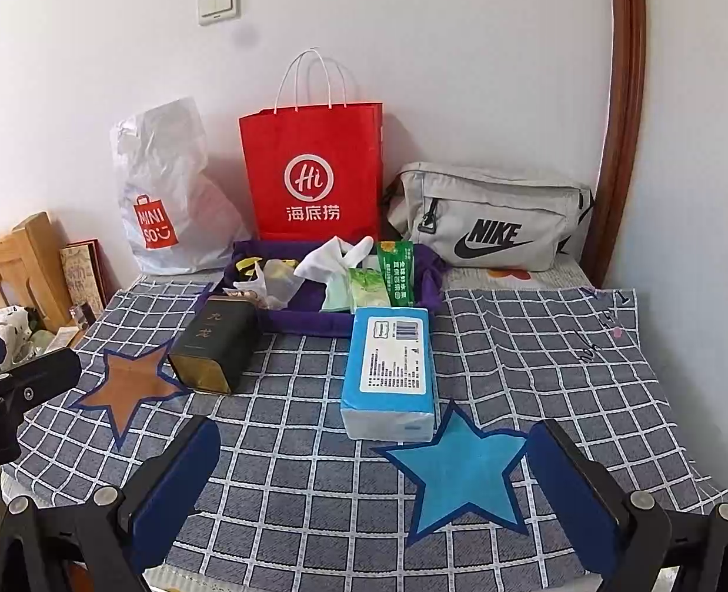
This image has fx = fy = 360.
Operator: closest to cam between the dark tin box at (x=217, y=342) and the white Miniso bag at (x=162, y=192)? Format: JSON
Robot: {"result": "dark tin box"}
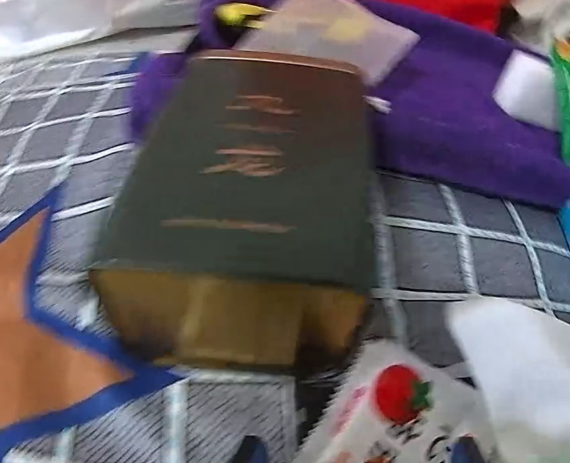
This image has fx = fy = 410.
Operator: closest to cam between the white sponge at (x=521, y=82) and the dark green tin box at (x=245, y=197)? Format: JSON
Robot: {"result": "dark green tin box"}
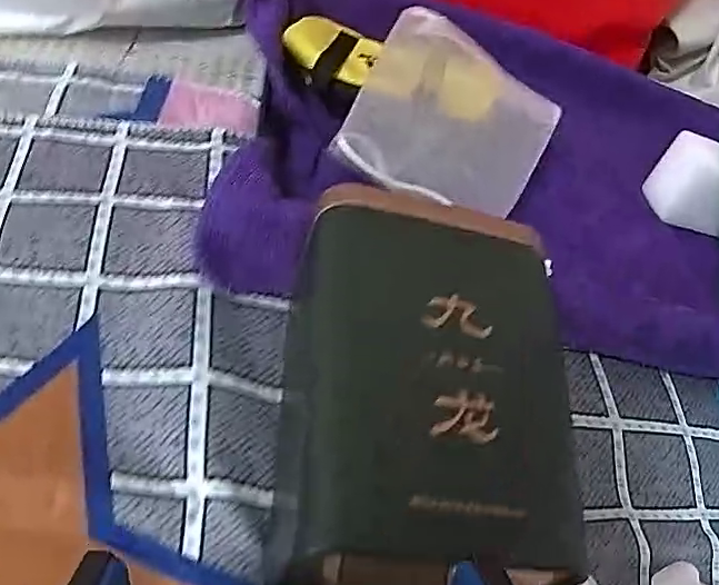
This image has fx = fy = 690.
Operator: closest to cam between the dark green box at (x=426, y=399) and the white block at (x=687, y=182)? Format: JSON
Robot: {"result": "dark green box"}
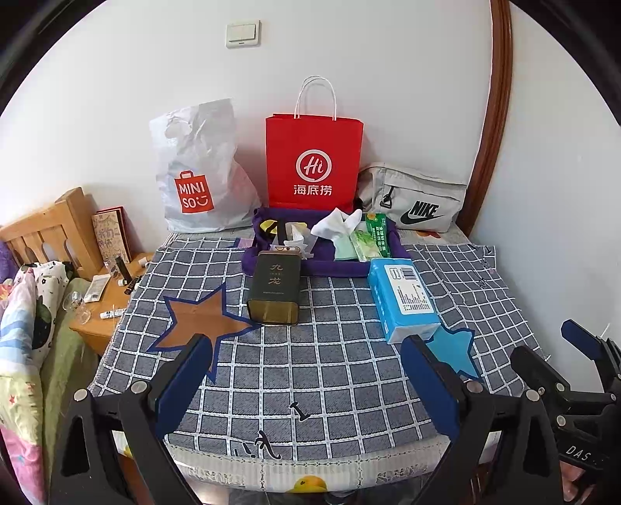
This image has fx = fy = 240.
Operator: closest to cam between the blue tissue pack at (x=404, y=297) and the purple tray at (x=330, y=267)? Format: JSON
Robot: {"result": "blue tissue pack"}
